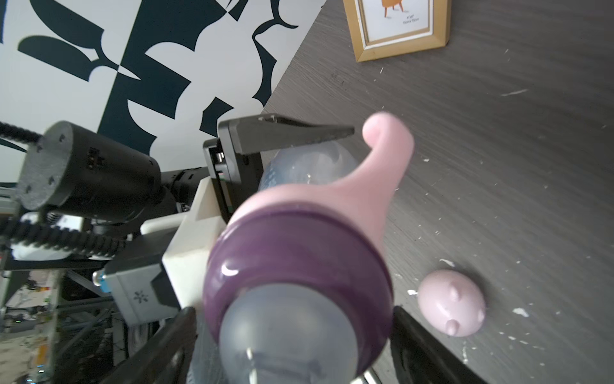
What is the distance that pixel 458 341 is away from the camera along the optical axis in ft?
0.863

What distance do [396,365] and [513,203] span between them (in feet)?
0.896

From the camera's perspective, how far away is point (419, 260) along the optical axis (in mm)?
302

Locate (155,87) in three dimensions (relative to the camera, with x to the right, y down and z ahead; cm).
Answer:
(-31.5, -22.5, 48.5)

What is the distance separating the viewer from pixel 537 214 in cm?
23.8

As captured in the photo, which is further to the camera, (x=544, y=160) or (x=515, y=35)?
(x=515, y=35)

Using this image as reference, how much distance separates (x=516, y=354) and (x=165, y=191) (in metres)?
0.390

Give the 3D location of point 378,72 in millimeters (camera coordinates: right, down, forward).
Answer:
(151, -206, 390)

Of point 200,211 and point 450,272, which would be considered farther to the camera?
point 450,272

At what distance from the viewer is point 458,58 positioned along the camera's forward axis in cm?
31.2

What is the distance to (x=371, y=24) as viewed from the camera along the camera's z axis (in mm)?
351

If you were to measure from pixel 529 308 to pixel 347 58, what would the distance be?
45.3cm

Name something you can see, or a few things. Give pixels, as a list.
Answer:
- purple collar (299,249)
- pink handled ring (365,186)

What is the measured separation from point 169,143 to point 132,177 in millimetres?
482

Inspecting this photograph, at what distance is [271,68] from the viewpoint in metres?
0.601

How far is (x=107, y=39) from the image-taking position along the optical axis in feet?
1.314

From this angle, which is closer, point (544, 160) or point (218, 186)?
point (218, 186)

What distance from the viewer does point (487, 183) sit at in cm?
27.0
